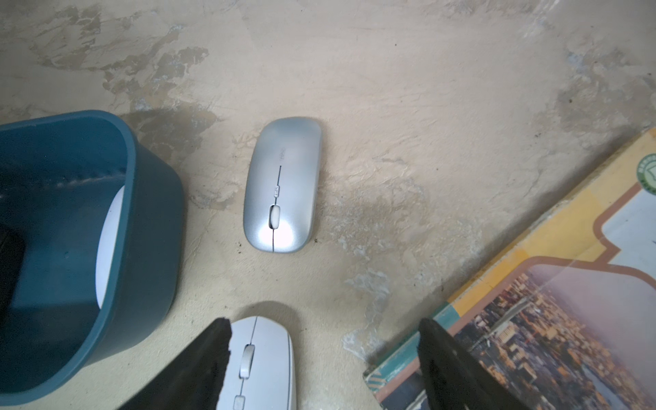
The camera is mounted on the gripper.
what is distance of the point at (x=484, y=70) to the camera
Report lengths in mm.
The point at (x=484, y=70) sits about 208 mm away.
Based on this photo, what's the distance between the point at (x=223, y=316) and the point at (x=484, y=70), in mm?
Straight line: 297 mm.
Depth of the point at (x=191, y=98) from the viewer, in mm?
It's about 243 mm away.
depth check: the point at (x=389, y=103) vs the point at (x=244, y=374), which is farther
The point at (x=389, y=103) is more distant.
